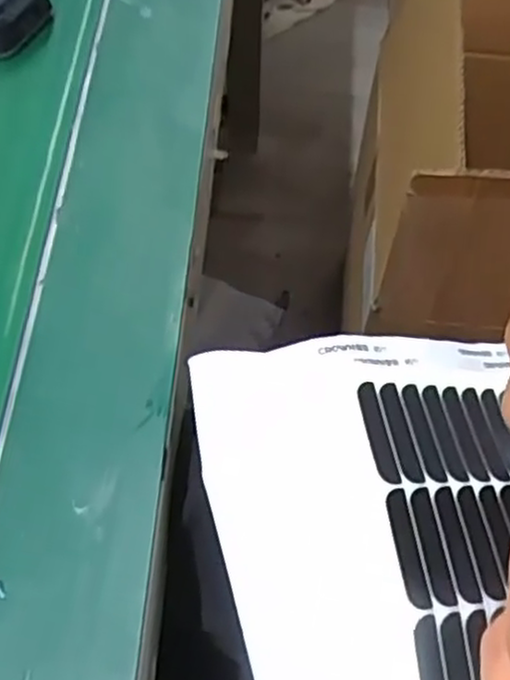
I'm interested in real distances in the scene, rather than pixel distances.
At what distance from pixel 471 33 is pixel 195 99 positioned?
2.033ft

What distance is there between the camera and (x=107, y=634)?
0.671 ft

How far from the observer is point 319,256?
112.3cm

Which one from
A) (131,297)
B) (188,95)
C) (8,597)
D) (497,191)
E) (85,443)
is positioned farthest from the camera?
(497,191)

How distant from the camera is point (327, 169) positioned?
4.093 ft

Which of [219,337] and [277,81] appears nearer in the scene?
[219,337]

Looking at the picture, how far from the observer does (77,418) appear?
234 millimetres

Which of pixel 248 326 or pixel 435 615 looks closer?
pixel 435 615

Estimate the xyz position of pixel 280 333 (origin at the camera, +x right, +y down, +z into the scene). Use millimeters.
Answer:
(41, -10, 1163)

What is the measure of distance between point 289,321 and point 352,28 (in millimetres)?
669

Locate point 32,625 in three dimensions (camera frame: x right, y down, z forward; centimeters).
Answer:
(-6.3, 8.1, 20.4)

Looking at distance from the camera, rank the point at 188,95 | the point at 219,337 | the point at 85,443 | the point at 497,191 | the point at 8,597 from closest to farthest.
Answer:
1. the point at 8,597
2. the point at 85,443
3. the point at 188,95
4. the point at 497,191
5. the point at 219,337

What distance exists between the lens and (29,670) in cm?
19.7

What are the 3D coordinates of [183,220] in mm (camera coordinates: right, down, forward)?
(-27, -45, 281)

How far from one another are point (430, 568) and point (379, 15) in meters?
1.480

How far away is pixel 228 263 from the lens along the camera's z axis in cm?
111.8

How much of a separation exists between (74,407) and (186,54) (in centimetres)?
17.6

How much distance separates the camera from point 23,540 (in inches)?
8.44

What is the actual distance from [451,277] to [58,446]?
47.3 cm

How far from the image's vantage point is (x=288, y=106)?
128.7 cm

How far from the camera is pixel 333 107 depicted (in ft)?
4.324

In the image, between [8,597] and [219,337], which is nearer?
[8,597]

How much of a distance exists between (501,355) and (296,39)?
121.9 centimetres
